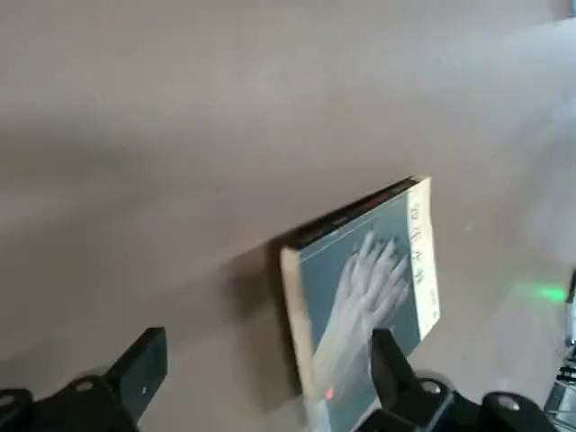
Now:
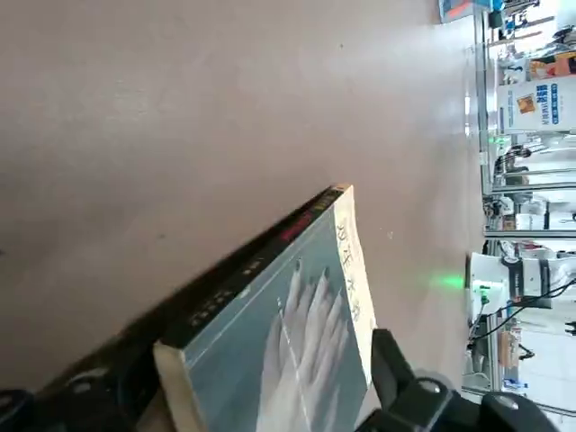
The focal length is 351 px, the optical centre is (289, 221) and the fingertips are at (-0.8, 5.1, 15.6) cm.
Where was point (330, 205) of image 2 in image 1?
[406, 190]
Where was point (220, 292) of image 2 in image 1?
[319, 230]
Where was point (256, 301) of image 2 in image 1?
[340, 241]
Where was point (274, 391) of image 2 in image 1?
[343, 303]
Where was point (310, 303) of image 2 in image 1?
[378, 257]
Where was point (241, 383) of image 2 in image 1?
[325, 287]
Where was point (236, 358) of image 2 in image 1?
[324, 270]
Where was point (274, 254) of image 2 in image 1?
[356, 215]
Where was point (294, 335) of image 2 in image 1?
[363, 273]
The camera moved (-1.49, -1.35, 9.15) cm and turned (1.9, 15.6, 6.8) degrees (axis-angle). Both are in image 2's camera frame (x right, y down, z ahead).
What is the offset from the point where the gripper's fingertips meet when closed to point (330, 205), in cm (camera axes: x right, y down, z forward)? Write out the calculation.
In image 1: (406, 190)
Lens distortion: small
With the camera's turn undone = (406, 190) rotated by (-1.9, -15.6, -6.8) degrees = (303, 196)
Parallax in x = 303 - 330 = -27 px
Pixels from centre = 303 - 289 = 14 px
Depth = (focal length * move right - pixels from centre * move ahead) / parallax = (351 * (-1.49) - 14 * 9.15) / (-27) = (-522.99 - 128.1) / (-27) = -651.09 / (-27) = 24.1 cm
Right of the camera = (x - centre x) * depth / focal length = (330 - 289) * 24.1 / 351 = 2.8 cm
Down from the camera = (y - centre y) * depth / focal length = (205 - 221) * 24.1 / 351 = -1.1 cm
From the fingertips = (right, down, depth) - fingertips = (2.8, -1.1, 24.1) - (-0.8, 5.1, 15.6) = (3.6, -6.2, 8.5) cm
Between the fingers? no
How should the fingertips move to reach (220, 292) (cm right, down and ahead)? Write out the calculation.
In image 1: (319, 230)
Lens distortion: small
With the camera's turn undone = (319, 230) rotated by (-1.9, -15.6, -6.8) degrees = (224, 244)
Parallax in y = 244 - 292 = -48 px
Pixels from centre = 244 - 221 = 23 px
Depth = (focal length * move down - pixels from centre * move ahead) / parallax = (351 * (-1.35) - 23 * 9.15) / (-48) = (-473.85 - 210.45) / (-48) = -684.3 / (-48) = 14.3 cm
Right of the camera = (x - centre x) * depth / focal length = (220 - 289) * 14.3 / 351 = -2.8 cm
Down from the camera = (y - centre y) * depth / focal length = (292 - 221) * 14.3 / 351 = 2.9 cm
From the fingertips = (right, down, depth) - fingertips = (-2.8, 2.9, 14.3) - (-0.8, 5.1, 15.6) = (-2.0, -2.2, -1.3) cm
Between the fingers? no
